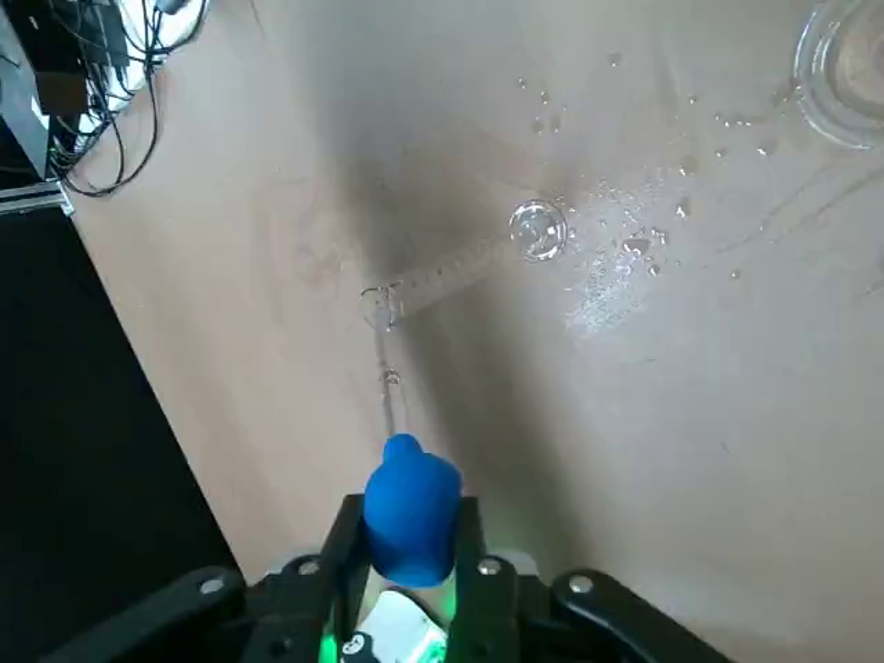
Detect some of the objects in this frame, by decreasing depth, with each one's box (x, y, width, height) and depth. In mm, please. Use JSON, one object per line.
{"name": "small clear glass ball", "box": [510, 199, 58, 62], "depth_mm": 529}
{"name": "clear glass dish", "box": [794, 0, 90, 149], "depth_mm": 353}

